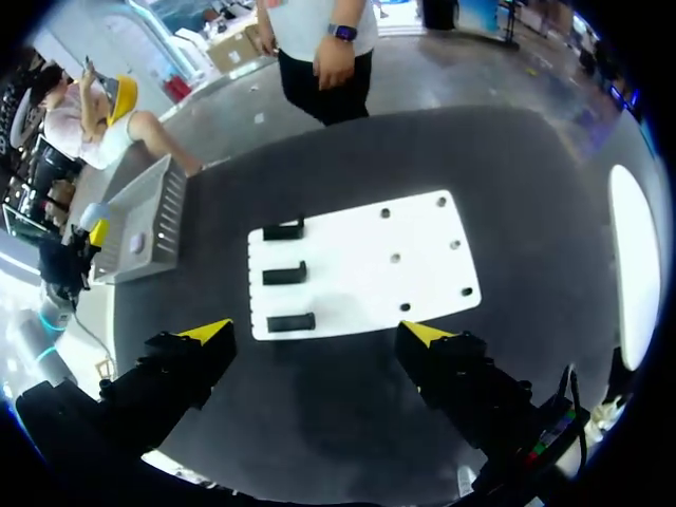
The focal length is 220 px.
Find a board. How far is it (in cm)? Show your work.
Pixel: (359, 264)
Edges: (345, 209), (370, 331)
Size in the image = √((370 - 345)² + (331 - 209)²) = 125 px
True size ≈ 15.8 cm
Distance = focal length × true size / size in the image = 220 × 15.8 / 125 = 27.8 cm
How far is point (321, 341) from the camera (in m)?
0.257
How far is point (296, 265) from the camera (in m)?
0.290
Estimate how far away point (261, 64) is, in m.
2.052
